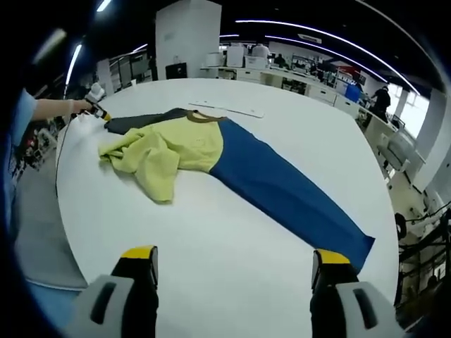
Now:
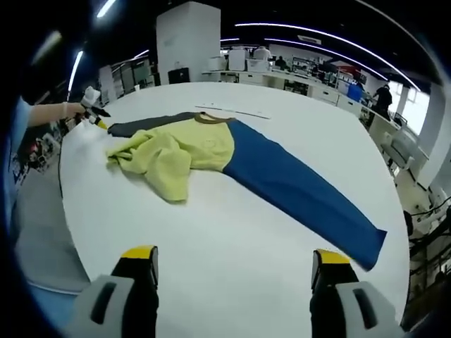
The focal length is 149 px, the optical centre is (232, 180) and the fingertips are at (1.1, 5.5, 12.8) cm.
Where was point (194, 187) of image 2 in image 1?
[180, 188]
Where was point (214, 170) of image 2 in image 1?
[201, 171]
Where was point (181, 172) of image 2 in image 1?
[168, 173]
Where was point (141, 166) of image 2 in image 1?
[131, 165]
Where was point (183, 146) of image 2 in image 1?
[171, 146]
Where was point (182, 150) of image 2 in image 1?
[170, 150]
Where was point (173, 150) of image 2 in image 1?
[160, 150]
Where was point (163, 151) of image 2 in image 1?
[152, 151]
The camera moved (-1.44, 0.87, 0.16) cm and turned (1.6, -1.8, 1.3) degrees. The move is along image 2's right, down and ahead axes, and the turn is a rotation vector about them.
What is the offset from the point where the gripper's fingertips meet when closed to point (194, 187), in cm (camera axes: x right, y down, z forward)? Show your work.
Same point in image 1: (180, 188)
Lens distortion: small
Corrected for the turn = (180, 188) rotated by (-1.6, 1.8, -1.3) degrees = (185, 193)
Disparity in x = 185 - 194 = -9 px, too small to triangulate
Depth ≈ 22.7 cm
Right of the camera ≈ -6.0 cm
Down from the camera ≈ 1.1 cm
Offset = (right, down, depth) - fingertips = (-6.0, 1.1, 22.7) - (1.1, 5.5, 12.8) = (-7.1, -4.4, 9.9) cm
Would the fingertips close on that exact spot? no
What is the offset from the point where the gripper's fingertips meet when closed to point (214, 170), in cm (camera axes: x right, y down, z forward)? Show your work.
Same point in image 1: (201, 171)
Lens distortion: small
Corrected for the turn = (201, 171) rotated by (-1.6, 1.8, -1.3) degrees = (206, 176)
Disparity in x = 206 - 214 = -8 px, too small to triangulate
Depth ≈ 25.4 cm
Right of the camera = (x - centre x) · depth / focal length = (214 - 232) · 25.4 / 149 = -3.1 cm
Down from the camera = (y - centre y) · depth / focal length = (170 - 180) · 25.4 / 149 = -1.7 cm
Offset = (right, down, depth) - fingertips = (-3.1, -1.7, 25.4) - (1.1, 5.5, 12.8) = (-4.2, -7.2, 12.6) cm
Would the fingertips close on that exact spot? no
